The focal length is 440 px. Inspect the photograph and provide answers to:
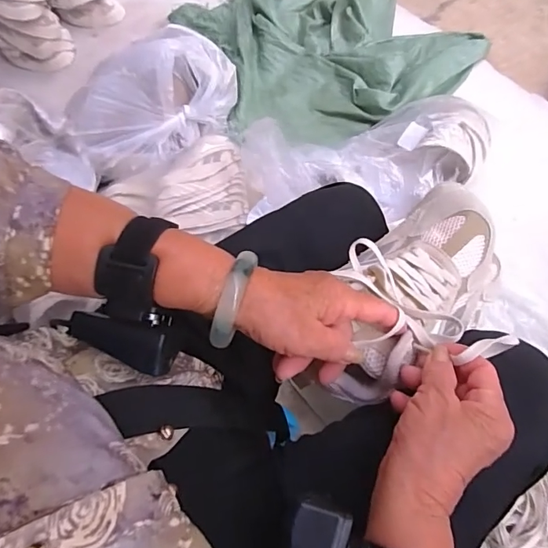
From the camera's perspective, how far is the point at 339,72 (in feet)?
3.316

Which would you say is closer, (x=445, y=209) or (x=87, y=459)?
(x=87, y=459)

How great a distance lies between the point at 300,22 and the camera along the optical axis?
3.609 feet

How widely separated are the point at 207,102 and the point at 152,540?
2.656 ft

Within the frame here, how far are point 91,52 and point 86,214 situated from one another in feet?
4.295

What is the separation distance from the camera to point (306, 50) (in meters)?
1.065

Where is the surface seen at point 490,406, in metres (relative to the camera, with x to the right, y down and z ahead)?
(0.137, 0.082, 0.270)

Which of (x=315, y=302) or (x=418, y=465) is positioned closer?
(x=418, y=465)

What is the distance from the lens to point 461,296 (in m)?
0.373

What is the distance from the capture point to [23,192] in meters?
0.273

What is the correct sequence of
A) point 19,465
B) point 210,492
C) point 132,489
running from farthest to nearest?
point 210,492, point 132,489, point 19,465

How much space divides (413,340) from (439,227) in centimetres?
11.1

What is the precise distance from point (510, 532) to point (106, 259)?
0.645 metres

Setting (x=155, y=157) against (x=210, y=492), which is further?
(x=155, y=157)

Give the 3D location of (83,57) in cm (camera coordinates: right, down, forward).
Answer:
(-57.4, -66.6, 135.2)

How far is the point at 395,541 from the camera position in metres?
0.234

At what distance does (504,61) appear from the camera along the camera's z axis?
38.62 inches

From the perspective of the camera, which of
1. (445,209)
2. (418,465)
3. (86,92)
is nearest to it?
(418,465)

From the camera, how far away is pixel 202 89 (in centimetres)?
85.1

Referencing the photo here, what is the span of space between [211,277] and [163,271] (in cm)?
2.9

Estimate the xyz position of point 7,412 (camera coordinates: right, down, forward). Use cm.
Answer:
(-10.6, 5.4, 19.5)

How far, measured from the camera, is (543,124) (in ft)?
2.826

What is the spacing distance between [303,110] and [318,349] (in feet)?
2.798
